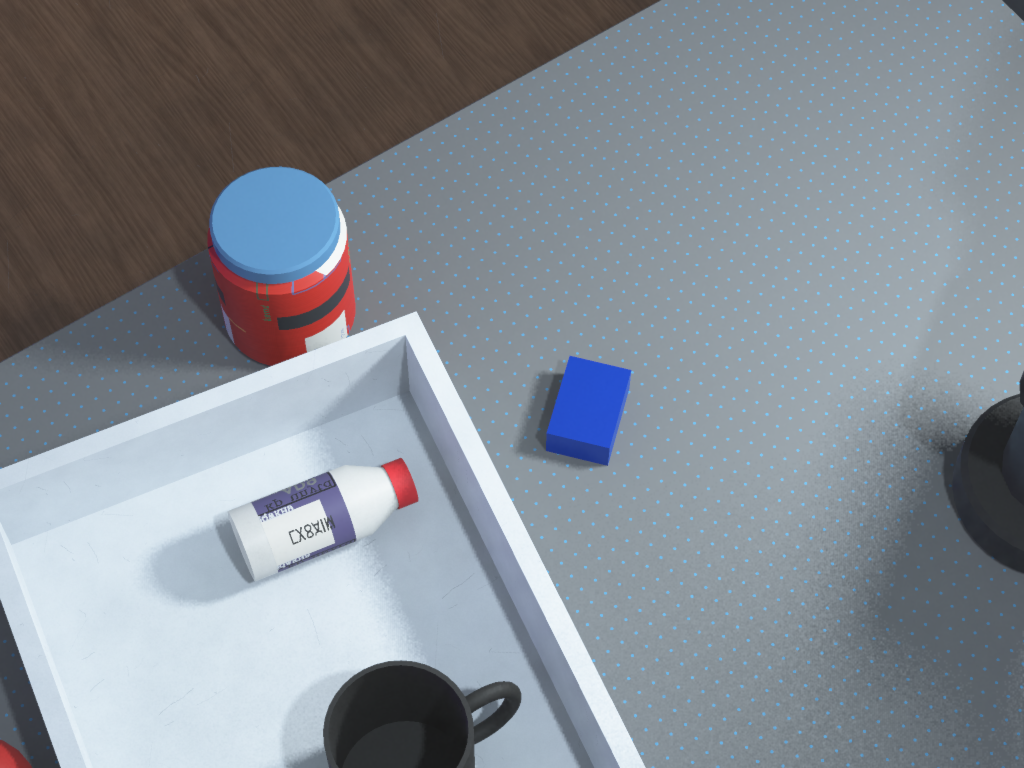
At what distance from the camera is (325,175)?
2553 millimetres

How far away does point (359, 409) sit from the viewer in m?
1.359

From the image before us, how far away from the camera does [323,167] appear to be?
255.9cm

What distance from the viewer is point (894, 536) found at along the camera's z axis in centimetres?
132.0

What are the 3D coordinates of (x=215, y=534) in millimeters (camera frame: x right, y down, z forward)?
(-188, 96, 1315)

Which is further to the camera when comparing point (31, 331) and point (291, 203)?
point (31, 331)

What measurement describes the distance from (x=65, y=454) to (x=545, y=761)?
1.134ft

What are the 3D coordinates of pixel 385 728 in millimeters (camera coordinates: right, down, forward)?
(-76, 208, 1248)

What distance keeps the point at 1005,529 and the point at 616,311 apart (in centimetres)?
29.8

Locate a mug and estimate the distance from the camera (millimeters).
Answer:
(410, 718), 1246 millimeters

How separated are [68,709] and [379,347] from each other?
29.1 cm

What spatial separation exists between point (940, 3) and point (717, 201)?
0.818ft

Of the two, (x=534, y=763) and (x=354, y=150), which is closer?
(x=534, y=763)

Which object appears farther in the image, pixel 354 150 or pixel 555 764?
pixel 354 150

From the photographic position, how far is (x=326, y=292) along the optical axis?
1.315 meters

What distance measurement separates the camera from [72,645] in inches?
50.29

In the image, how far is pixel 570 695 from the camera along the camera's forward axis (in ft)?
4.026

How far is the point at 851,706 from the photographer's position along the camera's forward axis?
1.263 meters

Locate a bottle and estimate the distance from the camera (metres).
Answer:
(319, 515), 1.272 metres
